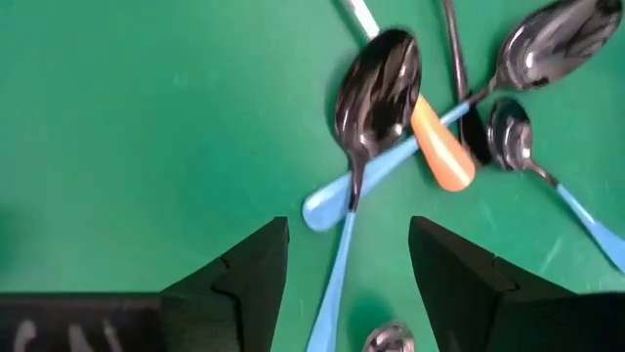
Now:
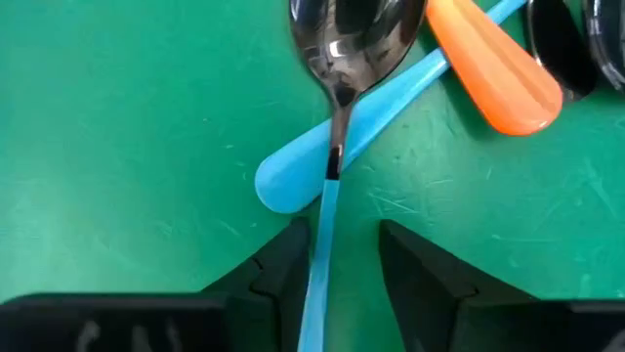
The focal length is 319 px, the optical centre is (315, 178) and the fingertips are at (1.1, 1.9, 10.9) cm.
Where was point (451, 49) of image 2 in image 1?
[421, 138]
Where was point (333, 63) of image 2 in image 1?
[359, 137]
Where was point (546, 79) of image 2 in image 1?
[469, 163]
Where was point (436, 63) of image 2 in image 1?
[412, 145]
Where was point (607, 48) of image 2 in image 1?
[497, 147]
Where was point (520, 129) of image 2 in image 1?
[455, 187]
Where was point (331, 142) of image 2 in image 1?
[352, 186]
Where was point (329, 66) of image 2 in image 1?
[356, 140]
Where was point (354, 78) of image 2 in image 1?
[368, 149]
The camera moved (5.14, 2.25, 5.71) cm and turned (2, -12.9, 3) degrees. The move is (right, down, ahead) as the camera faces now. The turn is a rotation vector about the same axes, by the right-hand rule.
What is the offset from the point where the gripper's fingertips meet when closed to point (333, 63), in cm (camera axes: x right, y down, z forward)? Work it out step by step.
Same point in image 1: (359, 137)
Lens distortion: small
With the camera's turn undone = (359, 137) rotated by (-2, 12.9, -3) degrees = (433, 142)
Parallax in x = 433 - 333 = 100 px
Pixels from centre = 433 - 315 = 118 px
Depth = (focal length * move right - pixels from centre * move ahead) / parallax = (319 * 5.14 - 118 * 5.71) / 100 = (1639.66 - 673.78) / 100 = 965.88 / 100 = 9.7 cm
Right of the camera = (x - centre x) * depth / focal length = (333 - 315) * 9.7 / 319 = 0.5 cm
Down from the camera = (y - centre y) * depth / focal length = (63 - 178) * 9.7 / 319 = -3.5 cm
Offset = (right, down, depth) - fingertips = (0.5, -3.5, 9.7) - (1.1, 1.9, 10.9) = (-0.6, -5.4, -1.2) cm
Between the fingers? no
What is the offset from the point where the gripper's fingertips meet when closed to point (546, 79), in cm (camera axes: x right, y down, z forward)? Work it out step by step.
Same point in image 1: (469, 163)
Lens distortion: small
With the camera's turn undone = (469, 163) rotated by (-2, 12.9, -3) degrees = (569, 161)
Parallax in y = 161 - 79 = 82 px
Pixels from centre = 161 - 178 = -17 px
Depth = (focal length * move down - pixels from centre * move ahead) / parallax = (319 * 2.25 - (-17) * 5.71) / 82 = (717.75 - (-97.07)) / 82 = 814.82 / 82 = 9.9 cm
Right of the camera = (x - centre x) * depth / focal length = (546 - 315) * 9.9 / 319 = 7.2 cm
Down from the camera = (y - centre y) * depth / focal length = (79 - 178) * 9.9 / 319 = -3.1 cm
Offset = (right, down, depth) - fingertips = (7.2, -3.1, 9.9) - (1.1, 1.9, 10.9) = (6.1, -5.0, -1.0) cm
Between the fingers? no
